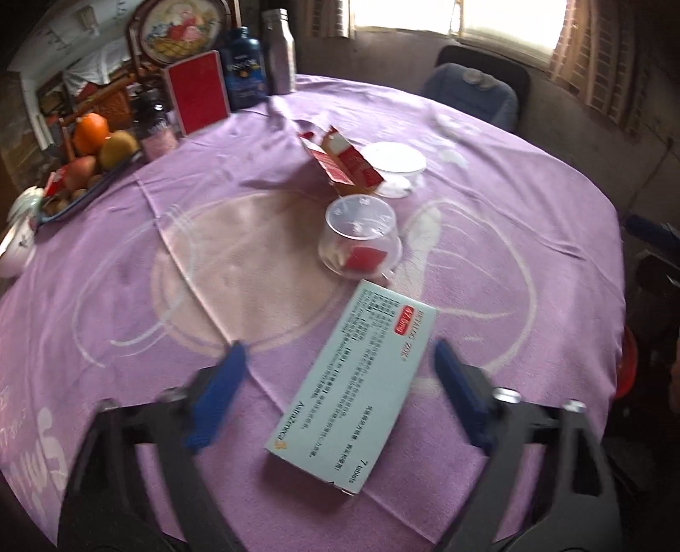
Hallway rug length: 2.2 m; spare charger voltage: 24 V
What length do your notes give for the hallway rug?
2.2 m
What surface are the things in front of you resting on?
They are on a table covered with a patterned purple cloth.
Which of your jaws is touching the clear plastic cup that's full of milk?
Neither; the cup has no milk in it.
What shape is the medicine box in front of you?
A flat rectangular box
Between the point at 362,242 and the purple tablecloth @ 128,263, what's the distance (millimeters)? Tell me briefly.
As the crow flies, the point at 362,242 to the purple tablecloth @ 128,263 is 200 mm.
